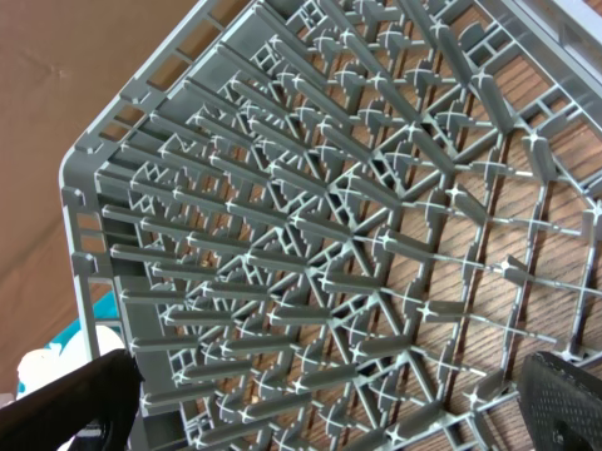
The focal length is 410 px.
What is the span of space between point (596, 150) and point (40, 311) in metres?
0.77

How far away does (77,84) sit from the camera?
0.51 m

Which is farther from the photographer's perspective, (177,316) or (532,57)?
(177,316)

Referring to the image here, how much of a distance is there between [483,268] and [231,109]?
0.32m

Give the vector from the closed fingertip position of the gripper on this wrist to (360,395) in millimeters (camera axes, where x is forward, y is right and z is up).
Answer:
(229, 42, -102)

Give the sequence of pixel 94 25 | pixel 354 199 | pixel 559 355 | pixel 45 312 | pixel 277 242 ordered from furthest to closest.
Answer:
1. pixel 45 312
2. pixel 94 25
3. pixel 277 242
4. pixel 354 199
5. pixel 559 355

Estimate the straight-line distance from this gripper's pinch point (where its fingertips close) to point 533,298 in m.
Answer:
0.24

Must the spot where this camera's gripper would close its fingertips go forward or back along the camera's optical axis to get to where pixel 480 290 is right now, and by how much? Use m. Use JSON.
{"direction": "forward", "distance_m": 0.200}

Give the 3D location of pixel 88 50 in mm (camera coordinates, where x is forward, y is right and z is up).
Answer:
(480, -243, 201)

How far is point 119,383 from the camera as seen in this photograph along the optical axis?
0.295 ft

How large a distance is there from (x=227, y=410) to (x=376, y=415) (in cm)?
14.5

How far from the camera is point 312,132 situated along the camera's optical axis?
41.0cm

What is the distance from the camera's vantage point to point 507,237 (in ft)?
0.95

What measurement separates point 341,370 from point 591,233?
0.662ft

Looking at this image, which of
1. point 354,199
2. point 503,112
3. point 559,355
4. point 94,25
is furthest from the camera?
point 94,25

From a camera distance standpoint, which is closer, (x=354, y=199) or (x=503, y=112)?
(x=503, y=112)

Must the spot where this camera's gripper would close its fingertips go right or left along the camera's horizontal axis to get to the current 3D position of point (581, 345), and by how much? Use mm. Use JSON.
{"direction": "right", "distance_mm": 176}

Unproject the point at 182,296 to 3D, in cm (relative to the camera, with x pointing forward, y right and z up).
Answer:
(46.0, -13.0, -7.8)

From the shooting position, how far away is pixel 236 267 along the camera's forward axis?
1.424 feet

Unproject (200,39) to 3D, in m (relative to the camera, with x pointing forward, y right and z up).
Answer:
(0.440, -0.107, 0.199)

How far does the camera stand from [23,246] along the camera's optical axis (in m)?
0.73

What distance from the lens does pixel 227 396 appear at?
39.7 cm

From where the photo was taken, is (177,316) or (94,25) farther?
(94,25)

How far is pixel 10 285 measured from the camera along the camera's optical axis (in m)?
0.76

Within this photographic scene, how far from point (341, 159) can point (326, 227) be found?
0.07 meters

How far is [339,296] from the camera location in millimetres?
358

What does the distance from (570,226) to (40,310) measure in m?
0.74
